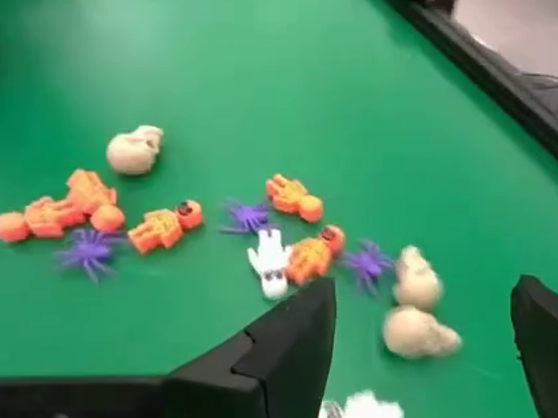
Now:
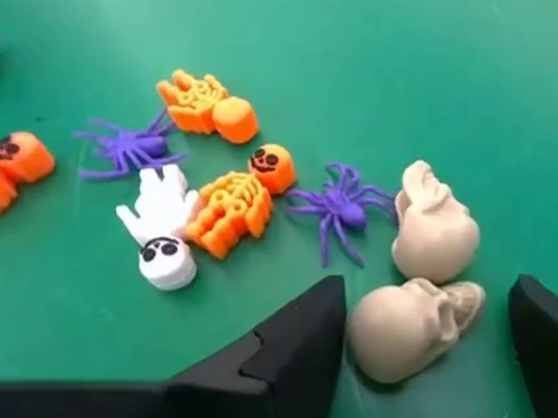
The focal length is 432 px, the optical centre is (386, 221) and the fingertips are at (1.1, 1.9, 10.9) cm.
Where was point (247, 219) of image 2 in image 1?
[320, 266]
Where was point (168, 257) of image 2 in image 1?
[279, 281]
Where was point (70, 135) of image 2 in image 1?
[216, 205]
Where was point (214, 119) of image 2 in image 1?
[299, 207]
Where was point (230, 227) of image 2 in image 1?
[310, 269]
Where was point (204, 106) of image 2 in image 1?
[294, 198]
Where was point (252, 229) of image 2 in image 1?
[320, 271]
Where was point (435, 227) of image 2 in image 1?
[421, 281]
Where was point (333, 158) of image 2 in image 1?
[364, 237]
